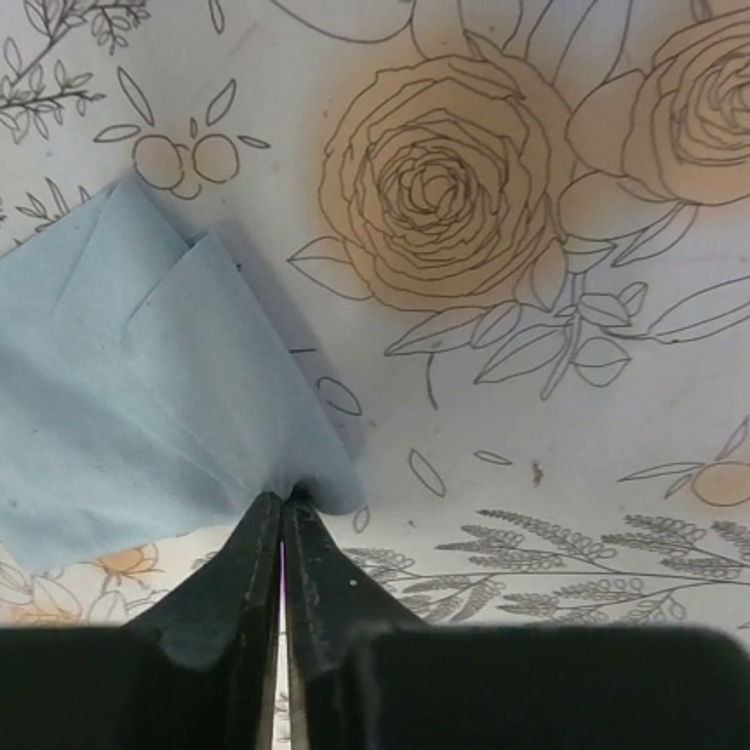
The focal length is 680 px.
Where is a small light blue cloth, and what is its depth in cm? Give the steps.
Position in the image: (103, 387)
Opposite edges: (14, 250), (185, 531)
Apparent size = √((185 − 14)² + (531 − 250)²) = 329 px
True size ≈ 7.3 cm
Distance = focal length × true size / apparent size = 680 × 7.3 / 329 = 15.1 cm
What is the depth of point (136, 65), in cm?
11.0
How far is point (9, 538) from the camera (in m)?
0.18
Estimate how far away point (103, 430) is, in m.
0.15
